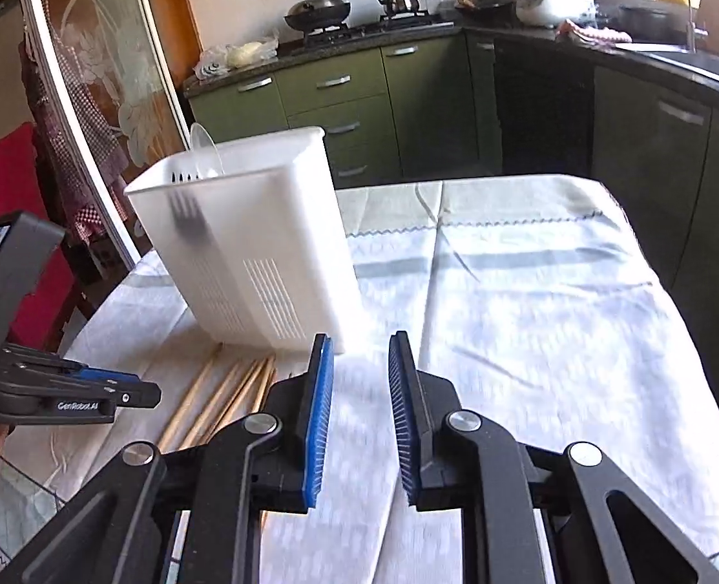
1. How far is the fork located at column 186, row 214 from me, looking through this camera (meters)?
0.235
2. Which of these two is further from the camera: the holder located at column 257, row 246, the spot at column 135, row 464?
holder located at column 257, row 246
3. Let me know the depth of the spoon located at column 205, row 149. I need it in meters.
0.271
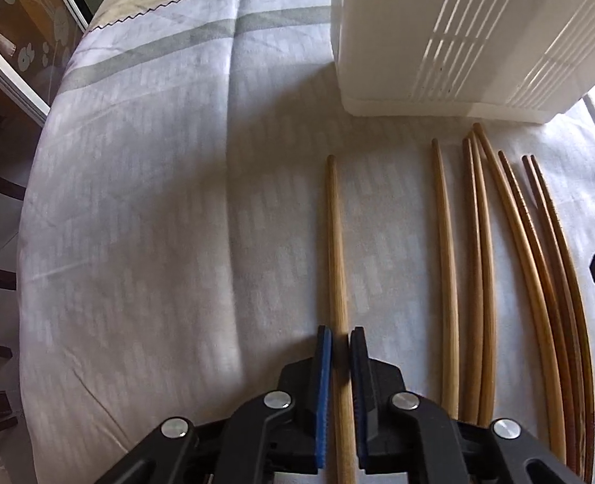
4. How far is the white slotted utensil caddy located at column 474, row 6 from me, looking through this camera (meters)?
0.077
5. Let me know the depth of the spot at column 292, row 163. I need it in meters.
0.148
